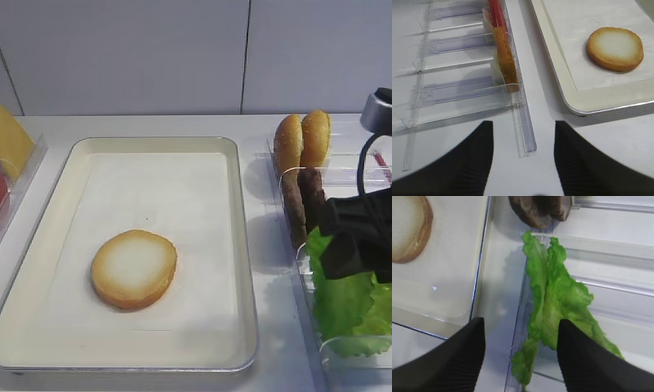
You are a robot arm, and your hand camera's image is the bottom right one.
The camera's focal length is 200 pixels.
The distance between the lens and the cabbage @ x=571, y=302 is 0.115 m.
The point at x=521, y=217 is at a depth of 0.151 m.
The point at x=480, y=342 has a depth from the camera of 0.110 m.
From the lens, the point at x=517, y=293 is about 0.220 m away.
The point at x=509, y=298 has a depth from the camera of 0.223 m.
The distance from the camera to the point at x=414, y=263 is 0.256 m.
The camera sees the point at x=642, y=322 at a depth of 0.186 m.
